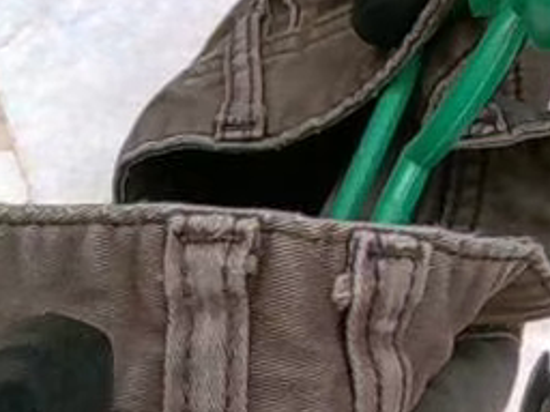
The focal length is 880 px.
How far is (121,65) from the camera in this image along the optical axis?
3.270 ft

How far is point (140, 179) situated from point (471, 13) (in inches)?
4.15

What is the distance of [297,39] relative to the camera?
213 mm

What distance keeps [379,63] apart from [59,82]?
2.754 feet

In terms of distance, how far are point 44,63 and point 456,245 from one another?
928 millimetres

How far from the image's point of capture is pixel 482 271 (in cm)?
12.1

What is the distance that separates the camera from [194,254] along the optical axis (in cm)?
11.3

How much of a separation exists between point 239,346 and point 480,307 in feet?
0.146

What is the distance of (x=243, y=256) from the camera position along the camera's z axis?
0.370 feet

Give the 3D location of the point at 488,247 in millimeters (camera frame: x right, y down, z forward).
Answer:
(29, 6, 118)

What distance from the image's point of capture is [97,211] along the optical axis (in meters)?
0.113

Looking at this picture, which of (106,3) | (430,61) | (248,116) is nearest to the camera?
(430,61)

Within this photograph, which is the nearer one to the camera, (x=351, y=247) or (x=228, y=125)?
(x=351, y=247)

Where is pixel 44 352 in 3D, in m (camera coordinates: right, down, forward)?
(-0.022, 0.014, 0.085)

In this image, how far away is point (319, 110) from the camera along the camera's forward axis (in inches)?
7.51

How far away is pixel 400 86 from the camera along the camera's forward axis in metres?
0.171

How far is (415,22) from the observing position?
169mm

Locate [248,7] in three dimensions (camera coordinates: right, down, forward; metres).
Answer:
(-0.007, -0.052, 0.237)

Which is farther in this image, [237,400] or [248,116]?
[248,116]

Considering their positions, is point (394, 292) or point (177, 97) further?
point (177, 97)

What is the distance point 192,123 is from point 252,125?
2.1cm

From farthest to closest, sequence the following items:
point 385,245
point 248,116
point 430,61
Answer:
point 248,116 > point 430,61 > point 385,245
